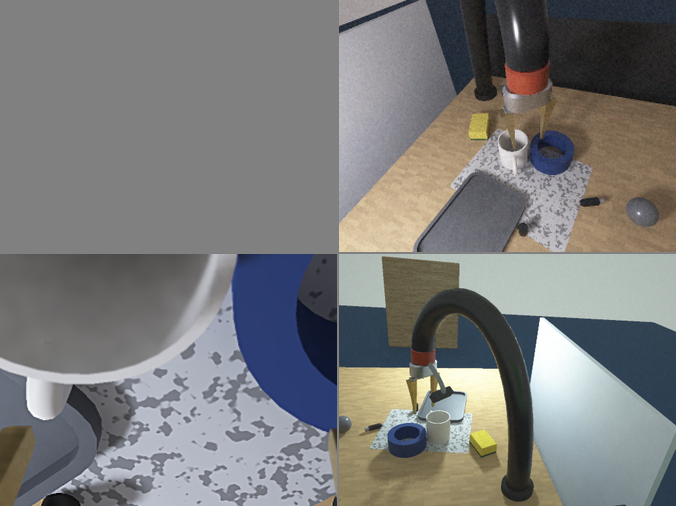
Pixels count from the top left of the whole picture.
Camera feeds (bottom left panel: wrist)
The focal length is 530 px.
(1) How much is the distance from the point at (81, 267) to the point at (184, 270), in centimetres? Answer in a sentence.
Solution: In the real scene, the point at (81, 267) and the point at (184, 270) are separated by 4.1 centimetres, point to point.
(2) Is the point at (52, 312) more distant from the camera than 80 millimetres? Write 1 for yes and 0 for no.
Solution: 1
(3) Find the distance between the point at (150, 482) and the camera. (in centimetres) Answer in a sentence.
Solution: Measured from the camera, the point at (150, 482) is 27.9 centimetres away.
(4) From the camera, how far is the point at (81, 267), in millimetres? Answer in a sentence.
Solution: From the viewpoint of this photo, the point at (81, 267) is 180 millimetres away.
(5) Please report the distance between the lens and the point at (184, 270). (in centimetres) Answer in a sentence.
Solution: From the lens, the point at (184, 270) is about 15.7 centimetres away.
